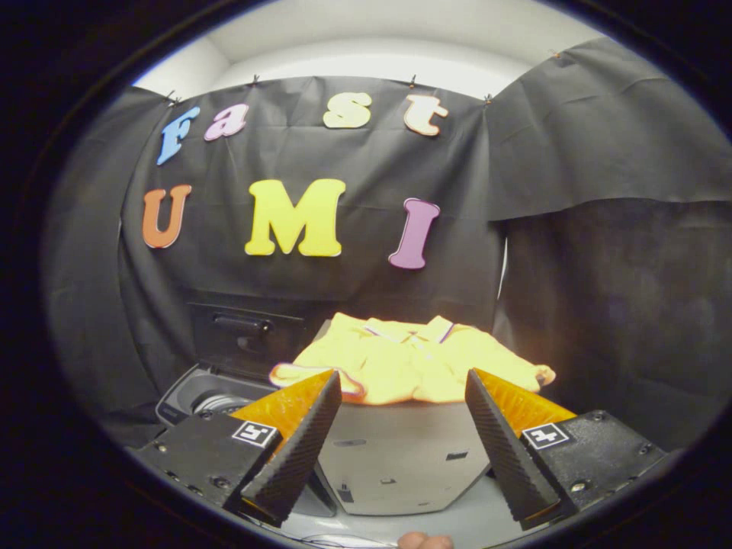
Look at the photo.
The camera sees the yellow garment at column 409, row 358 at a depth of 354 millimetres.
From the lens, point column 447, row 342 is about 421 millimetres away.
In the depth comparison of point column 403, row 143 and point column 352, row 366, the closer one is point column 352, row 366.
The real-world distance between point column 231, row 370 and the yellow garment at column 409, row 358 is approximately 549 millimetres.
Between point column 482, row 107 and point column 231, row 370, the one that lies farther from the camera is point column 482, row 107.
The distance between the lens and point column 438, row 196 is 851 millimetres.
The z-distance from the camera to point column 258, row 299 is 876 millimetres.
